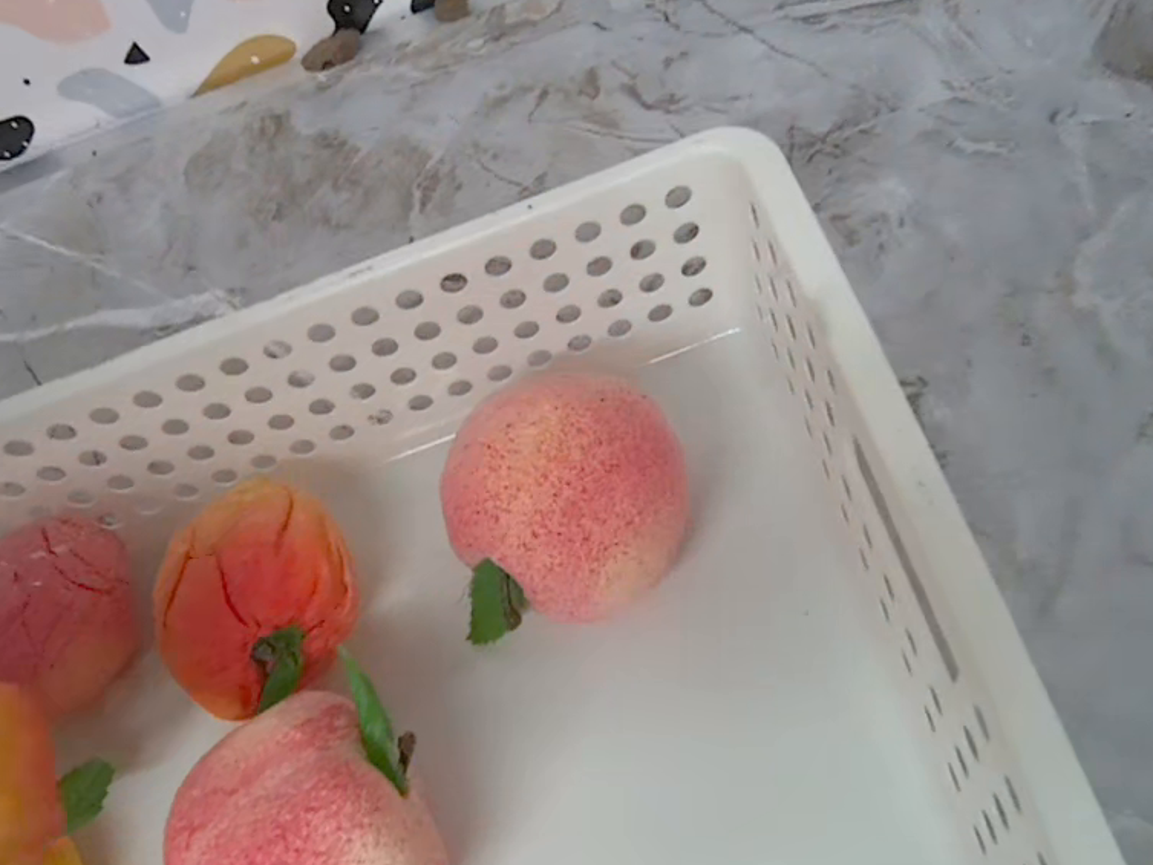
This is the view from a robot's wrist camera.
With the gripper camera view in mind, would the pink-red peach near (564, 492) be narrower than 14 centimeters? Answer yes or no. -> yes
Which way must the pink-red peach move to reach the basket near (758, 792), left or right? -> right
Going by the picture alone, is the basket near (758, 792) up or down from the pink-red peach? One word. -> down
